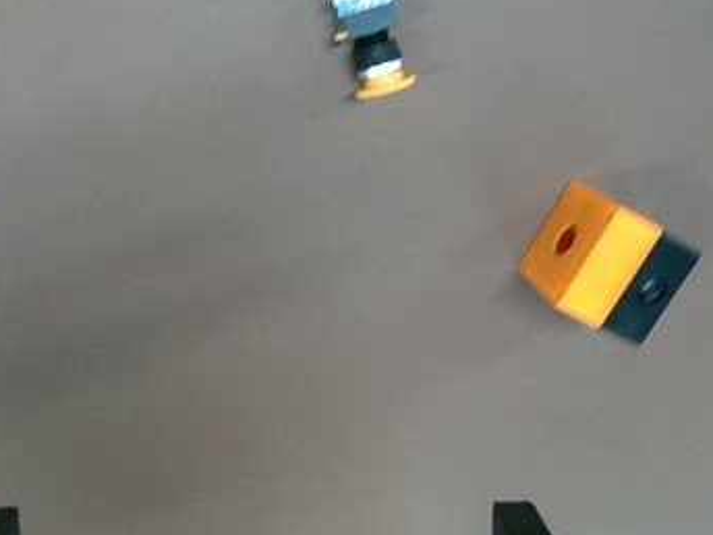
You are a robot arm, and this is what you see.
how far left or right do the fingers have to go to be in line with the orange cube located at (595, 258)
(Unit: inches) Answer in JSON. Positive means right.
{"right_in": 7.4}
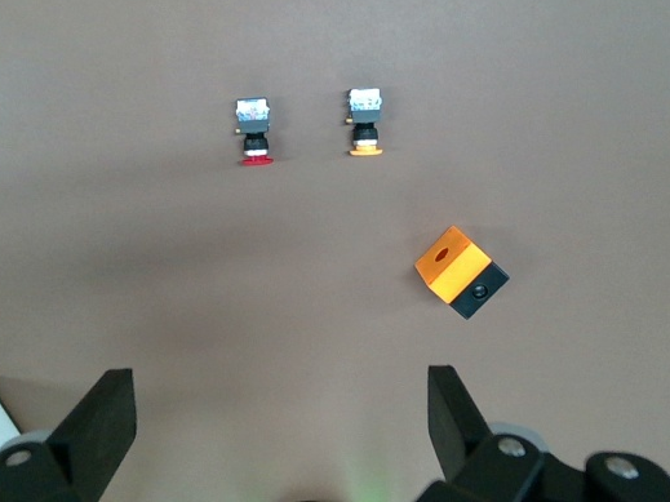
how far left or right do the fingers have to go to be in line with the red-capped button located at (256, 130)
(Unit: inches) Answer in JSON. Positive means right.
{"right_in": -2.0}
